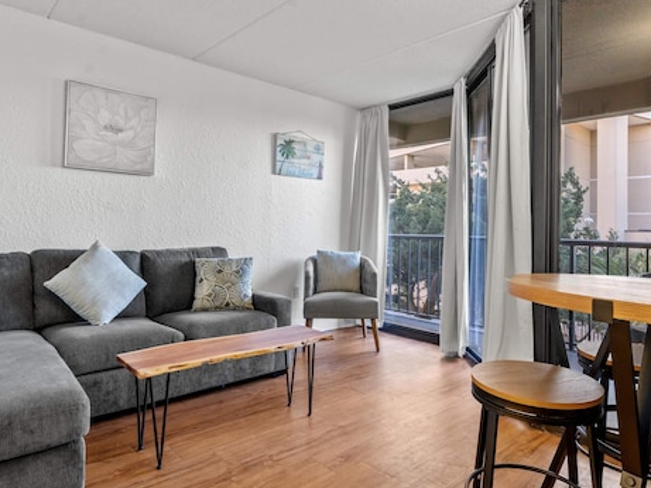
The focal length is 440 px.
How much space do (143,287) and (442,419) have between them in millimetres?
2090

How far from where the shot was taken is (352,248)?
465 cm

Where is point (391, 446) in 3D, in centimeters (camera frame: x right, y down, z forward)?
(33, 98, 212)

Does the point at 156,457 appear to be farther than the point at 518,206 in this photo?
No

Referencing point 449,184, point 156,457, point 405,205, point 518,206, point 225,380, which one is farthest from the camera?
point 405,205

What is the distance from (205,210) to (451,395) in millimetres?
2400

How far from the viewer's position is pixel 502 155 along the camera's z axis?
2.58 m

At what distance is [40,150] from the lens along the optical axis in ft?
9.92

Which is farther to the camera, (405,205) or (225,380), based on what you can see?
(405,205)

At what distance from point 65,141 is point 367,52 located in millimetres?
2208

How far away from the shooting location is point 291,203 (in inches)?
168

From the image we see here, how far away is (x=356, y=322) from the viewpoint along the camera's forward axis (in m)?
4.76

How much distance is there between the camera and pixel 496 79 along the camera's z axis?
269 centimetres

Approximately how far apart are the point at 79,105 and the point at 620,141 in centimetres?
336

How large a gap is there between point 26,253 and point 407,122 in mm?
3485

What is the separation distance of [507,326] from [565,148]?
3.56 feet

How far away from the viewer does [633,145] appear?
6.60ft

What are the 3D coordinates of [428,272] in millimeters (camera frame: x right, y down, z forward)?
(1086, 298, 4480)

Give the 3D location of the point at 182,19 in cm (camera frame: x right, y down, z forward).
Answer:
(-91, -147, 287)

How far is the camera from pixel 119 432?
2.36 meters

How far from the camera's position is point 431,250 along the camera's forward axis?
4.46m

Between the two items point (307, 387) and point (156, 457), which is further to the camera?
point (307, 387)

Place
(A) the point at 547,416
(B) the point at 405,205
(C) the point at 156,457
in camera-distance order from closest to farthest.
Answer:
(A) the point at 547,416 < (C) the point at 156,457 < (B) the point at 405,205
